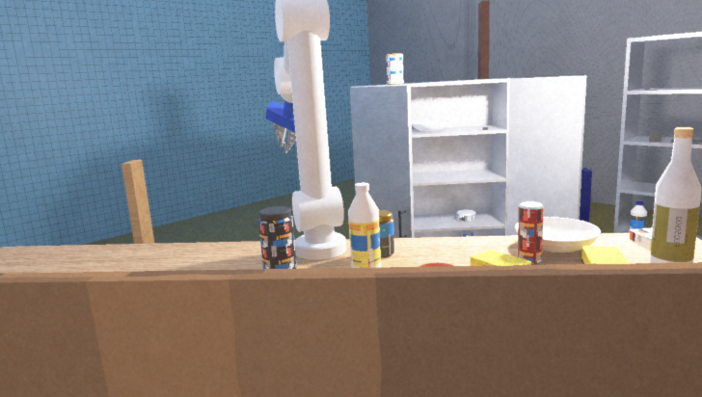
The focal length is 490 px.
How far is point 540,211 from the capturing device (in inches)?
42.17

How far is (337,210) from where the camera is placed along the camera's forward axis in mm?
1195

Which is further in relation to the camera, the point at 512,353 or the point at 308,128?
the point at 308,128

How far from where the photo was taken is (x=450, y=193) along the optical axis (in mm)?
2291

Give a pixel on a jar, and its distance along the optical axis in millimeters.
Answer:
(277, 238), 1089 millimeters

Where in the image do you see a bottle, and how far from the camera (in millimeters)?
(676, 205), 946 millimeters

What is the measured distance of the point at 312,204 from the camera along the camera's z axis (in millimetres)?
1180

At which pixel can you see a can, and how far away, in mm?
[530,231], 1080 mm

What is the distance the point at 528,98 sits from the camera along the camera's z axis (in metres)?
1.89

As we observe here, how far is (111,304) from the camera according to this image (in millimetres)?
389

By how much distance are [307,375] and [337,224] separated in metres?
0.84

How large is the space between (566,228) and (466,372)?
1.00 metres

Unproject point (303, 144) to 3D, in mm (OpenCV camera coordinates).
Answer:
(-114, -130, 1167)

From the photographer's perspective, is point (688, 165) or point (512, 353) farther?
point (688, 165)

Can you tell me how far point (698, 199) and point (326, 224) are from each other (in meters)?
0.78

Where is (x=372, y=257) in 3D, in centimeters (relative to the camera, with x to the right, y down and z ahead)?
(4.9, 13.3, 109.8)

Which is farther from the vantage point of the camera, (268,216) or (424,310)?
(268,216)

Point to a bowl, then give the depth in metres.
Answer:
(567, 233), 1.245 metres

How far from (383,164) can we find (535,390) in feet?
5.07

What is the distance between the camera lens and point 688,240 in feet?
3.14

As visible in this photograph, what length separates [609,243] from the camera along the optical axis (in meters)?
1.20
